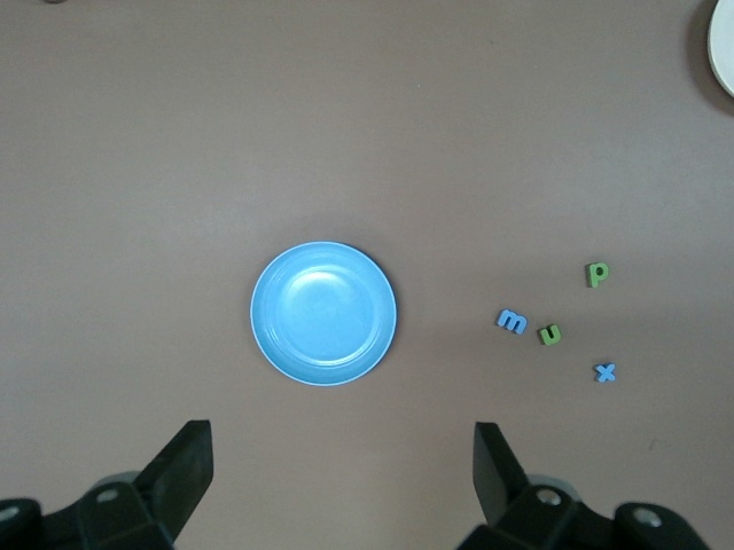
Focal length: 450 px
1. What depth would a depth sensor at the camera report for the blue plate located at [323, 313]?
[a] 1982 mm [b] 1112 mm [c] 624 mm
[c] 624 mm
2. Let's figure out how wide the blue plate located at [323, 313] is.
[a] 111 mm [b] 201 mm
[b] 201 mm
